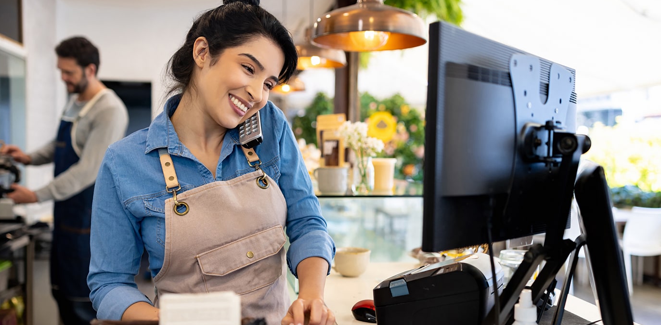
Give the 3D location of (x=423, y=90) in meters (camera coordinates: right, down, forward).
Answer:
(1.62, -1.25, 9.14)

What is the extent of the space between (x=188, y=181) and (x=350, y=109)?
368 cm

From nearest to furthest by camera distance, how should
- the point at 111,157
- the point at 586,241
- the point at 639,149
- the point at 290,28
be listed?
the point at 586,241
the point at 111,157
the point at 639,149
the point at 290,28

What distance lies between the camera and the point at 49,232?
3661mm

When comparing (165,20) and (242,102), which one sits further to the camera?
(165,20)

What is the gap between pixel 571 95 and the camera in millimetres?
1003

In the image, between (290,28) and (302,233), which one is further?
(290,28)

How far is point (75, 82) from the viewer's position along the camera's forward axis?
291 centimetres

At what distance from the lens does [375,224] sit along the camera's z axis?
2.43 metres

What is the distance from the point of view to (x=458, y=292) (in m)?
0.97

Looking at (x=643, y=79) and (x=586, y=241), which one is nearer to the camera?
(x=586, y=241)

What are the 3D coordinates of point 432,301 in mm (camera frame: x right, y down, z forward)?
(190, 258, 984)

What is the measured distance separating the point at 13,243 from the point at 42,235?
45.5 inches

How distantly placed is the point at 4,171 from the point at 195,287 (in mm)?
2119

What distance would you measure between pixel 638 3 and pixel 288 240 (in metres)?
4.28

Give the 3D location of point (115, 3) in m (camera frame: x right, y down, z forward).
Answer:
(-2.28, -1.69, 5.51)

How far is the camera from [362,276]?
5.54 feet

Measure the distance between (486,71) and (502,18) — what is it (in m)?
5.43

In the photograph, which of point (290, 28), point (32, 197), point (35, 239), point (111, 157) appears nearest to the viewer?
point (111, 157)

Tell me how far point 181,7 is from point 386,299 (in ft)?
17.7

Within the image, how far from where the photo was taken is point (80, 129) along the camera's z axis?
2.84 meters

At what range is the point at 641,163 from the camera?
5.37 meters

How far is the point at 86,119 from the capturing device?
284cm
